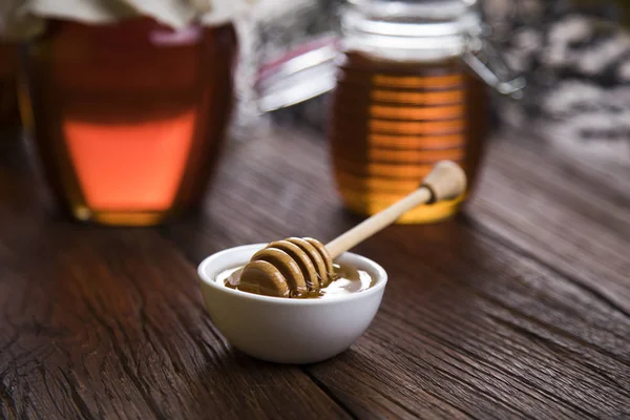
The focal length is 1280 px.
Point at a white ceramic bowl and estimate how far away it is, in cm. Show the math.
Position in the image: (289, 315)
Edges: (207, 305), (371, 321)
Size in pixels = sqrt((371 - 207)^2 + (321 - 305)^2) = 165 px
Actual size ≈ 7.6 cm
Distance = focal length * actual size / size in pixels = 1280 * 7.6 / 165 = 59.0 cm
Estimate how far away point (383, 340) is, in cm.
64.1
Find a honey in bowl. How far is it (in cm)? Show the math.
Position in the image: (334, 289)
Edges: (216, 282), (374, 282)
Size in pixels = 374 - 216 = 158 px
Actual size ≈ 7.6 cm
Distance = focal length * actual size / size in pixels = 1280 * 7.6 / 158 = 61.6 cm
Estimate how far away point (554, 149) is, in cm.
104.5
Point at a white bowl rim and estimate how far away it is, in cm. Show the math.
Position in the image: (288, 300)
Edges: (197, 273), (384, 286)
Size in pixels = sqrt((384 - 197)^2 + (286 - 273)^2) = 187 px
Actual size ≈ 9.0 cm
Distance = focal length * actual size / size in pixels = 1280 * 9.0 / 187 = 61.6 cm
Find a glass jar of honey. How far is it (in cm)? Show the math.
Position in the image: (129, 116)
Edges: (47, 179), (232, 29)
Size in pixels = sqrt((232 - 47)^2 + (179 - 29)^2) = 238 px
Actual size ≈ 14.4 cm
Distance = focal length * actual size / size in pixels = 1280 * 14.4 / 238 = 77.4 cm
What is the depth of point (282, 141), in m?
1.053
